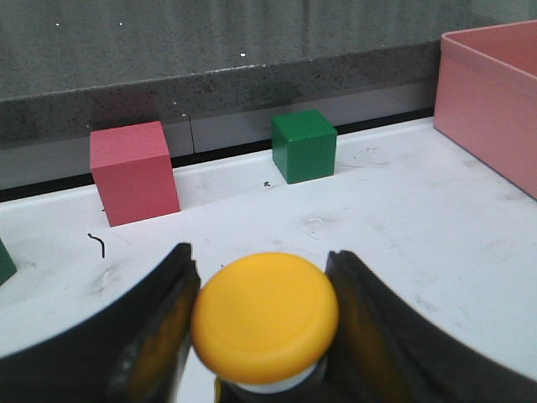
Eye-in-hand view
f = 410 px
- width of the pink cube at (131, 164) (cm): 5.8
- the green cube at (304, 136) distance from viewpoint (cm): 36.9
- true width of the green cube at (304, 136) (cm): 6.3
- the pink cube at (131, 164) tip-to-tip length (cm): 8.1
